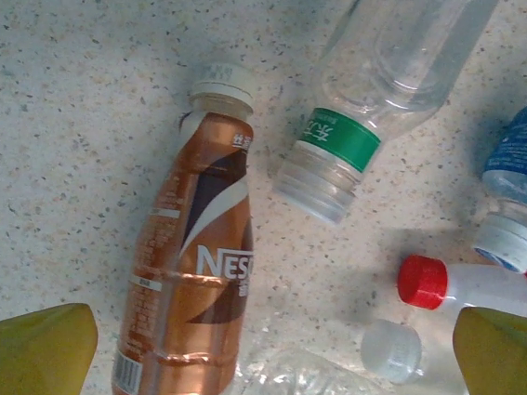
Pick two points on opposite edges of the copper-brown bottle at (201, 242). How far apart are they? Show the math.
Actual size: about 5.1 cm
Edge pixels: (141, 232), (252, 252)
Size in pixels = sqrt((252 - 141)^2 + (252 - 232)^2) = 113 px
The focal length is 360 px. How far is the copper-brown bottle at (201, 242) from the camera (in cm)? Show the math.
Depth = focal length * actual size / size in pixels = 360 * 5.1 / 113 = 16.2 cm
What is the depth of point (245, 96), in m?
0.176
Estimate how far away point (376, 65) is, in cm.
16.2
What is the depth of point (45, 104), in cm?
18.8
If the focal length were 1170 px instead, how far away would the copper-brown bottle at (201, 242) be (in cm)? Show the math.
Depth = focal length * actual size / size in pixels = 1170 * 5.1 / 113 = 52.8 cm
